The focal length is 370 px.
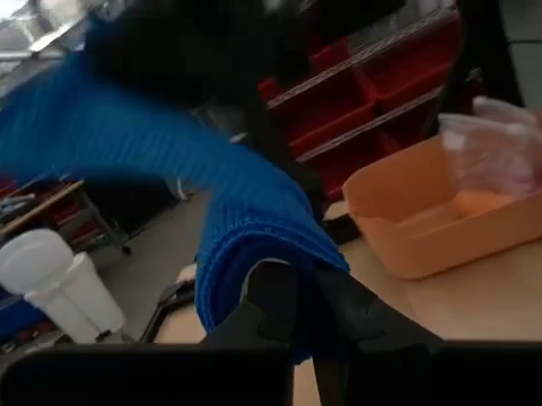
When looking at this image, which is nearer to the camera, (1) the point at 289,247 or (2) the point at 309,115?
(1) the point at 289,247

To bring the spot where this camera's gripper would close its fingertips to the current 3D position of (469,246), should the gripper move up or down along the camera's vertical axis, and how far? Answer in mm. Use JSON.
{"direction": "down", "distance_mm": 34}

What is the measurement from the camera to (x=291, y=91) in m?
1.887

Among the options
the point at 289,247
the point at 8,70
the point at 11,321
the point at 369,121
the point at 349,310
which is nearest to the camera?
the point at 349,310

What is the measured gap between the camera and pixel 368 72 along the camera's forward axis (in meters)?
1.937

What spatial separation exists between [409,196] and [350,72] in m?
1.464

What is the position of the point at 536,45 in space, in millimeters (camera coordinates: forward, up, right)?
(3360, 1451, 2451)

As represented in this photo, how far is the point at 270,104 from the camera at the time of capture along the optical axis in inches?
75.42

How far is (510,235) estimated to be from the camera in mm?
446

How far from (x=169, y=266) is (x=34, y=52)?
2.890 meters

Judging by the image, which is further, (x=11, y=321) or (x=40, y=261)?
(x=11, y=321)

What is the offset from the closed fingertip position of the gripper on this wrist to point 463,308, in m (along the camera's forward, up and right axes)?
(0.312, -0.102, 0.214)

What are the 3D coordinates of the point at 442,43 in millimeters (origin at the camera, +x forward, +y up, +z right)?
(1908, 835, 894)

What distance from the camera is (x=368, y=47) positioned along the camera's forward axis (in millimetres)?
1882

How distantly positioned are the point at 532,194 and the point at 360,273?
0.250 meters

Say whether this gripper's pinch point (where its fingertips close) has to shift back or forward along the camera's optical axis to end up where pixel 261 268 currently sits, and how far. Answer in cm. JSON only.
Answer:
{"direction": "back", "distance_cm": 2.0}

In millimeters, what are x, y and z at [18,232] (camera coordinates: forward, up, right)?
(3034, -252, -2124)

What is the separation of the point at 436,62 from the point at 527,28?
8.284 feet

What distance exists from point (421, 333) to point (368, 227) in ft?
1.389

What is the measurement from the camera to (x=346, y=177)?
79.00 inches

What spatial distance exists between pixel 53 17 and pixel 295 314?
5021 millimetres

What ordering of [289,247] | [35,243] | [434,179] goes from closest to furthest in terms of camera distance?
[289,247]
[434,179]
[35,243]

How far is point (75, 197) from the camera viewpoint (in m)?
3.862

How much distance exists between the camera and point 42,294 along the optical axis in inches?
90.85

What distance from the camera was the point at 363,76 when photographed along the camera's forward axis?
75.00 inches

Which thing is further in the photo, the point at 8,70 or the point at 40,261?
the point at 8,70

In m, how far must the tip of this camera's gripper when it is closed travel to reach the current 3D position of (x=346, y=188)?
0.475
